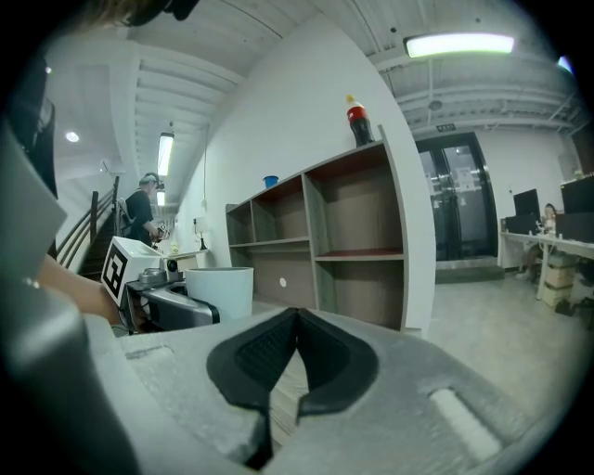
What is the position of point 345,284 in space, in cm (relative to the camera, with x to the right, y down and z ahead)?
(18.0, 17.6, 49.7)

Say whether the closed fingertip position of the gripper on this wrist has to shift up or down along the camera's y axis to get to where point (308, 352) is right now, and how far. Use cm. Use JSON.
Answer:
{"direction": "down", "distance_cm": 2.9}

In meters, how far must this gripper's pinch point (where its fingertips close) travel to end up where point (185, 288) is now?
0.171

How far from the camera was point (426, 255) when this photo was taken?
1.053 ft

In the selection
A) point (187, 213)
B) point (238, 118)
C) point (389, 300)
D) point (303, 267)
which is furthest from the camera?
point (187, 213)

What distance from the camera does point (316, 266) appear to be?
0.432 meters

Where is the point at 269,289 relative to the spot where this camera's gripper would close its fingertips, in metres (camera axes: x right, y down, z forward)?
(-0.163, 0.263, 0.698)

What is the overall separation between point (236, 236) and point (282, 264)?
0.377 meters

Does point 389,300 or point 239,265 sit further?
point 239,265

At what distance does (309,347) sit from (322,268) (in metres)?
0.383

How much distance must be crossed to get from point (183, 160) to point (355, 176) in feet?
10.959

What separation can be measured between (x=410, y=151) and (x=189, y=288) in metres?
0.586

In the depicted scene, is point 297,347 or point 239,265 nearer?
point 297,347

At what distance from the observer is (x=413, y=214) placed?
0.337 m

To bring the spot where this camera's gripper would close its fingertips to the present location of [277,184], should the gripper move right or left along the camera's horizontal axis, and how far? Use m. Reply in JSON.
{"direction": "left", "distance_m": 0.071}

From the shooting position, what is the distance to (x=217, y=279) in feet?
0.405

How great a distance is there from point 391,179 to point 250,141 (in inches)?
35.99

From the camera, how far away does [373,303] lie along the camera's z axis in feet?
1.414

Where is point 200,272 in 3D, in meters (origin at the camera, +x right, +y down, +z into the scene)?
(-0.096, 0.034, 0.120)

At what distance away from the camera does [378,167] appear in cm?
38.8

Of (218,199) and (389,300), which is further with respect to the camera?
(218,199)

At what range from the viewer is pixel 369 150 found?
0.303m

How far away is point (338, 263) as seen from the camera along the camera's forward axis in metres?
0.510

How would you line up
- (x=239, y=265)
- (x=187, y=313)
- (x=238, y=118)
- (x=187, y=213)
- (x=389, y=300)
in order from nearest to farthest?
(x=187, y=313) → (x=389, y=300) → (x=239, y=265) → (x=238, y=118) → (x=187, y=213)

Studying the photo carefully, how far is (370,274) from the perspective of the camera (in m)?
0.436

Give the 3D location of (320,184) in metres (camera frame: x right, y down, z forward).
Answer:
(0.085, -0.199, 0.498)

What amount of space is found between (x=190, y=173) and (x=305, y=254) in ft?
9.717
